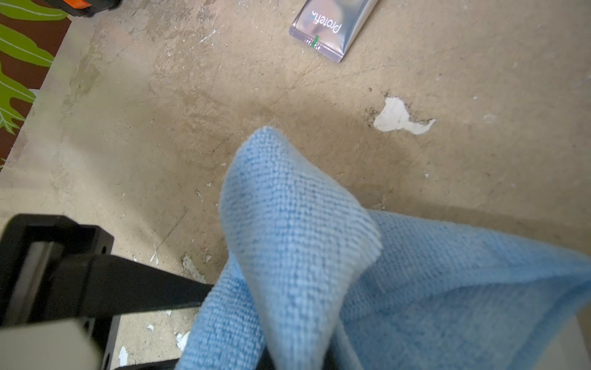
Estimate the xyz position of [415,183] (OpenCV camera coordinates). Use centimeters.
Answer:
(6.7, 0.0, 11.4)

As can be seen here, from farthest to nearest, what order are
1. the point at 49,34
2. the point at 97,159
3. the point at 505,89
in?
the point at 49,34 → the point at 97,159 → the point at 505,89

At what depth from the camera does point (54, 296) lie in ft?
0.240

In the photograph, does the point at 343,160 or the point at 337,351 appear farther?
the point at 343,160

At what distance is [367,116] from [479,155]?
61 mm

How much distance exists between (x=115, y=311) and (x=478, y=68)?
20.3cm

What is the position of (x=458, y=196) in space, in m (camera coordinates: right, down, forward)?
(0.084, 0.006, 0.106)

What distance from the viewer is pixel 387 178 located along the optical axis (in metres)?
0.120

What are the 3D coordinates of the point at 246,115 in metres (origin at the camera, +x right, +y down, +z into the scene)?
(-0.039, -0.052, 0.170)

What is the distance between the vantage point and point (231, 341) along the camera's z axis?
0.274ft

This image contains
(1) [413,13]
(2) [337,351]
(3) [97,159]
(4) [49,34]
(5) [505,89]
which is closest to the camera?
(2) [337,351]

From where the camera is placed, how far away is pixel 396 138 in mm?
122

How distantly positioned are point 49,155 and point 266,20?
371 mm

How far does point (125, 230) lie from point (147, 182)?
0.049m

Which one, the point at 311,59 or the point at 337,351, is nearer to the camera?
the point at 337,351

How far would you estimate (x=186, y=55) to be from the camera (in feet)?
0.708

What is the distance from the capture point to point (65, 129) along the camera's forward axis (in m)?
0.299

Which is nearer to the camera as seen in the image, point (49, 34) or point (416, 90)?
point (416, 90)

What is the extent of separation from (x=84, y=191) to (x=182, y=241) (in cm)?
17.9

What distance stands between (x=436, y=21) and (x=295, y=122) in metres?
0.102

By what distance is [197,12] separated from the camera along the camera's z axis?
222 millimetres

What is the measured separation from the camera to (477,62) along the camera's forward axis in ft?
0.372

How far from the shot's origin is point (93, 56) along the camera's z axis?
305mm
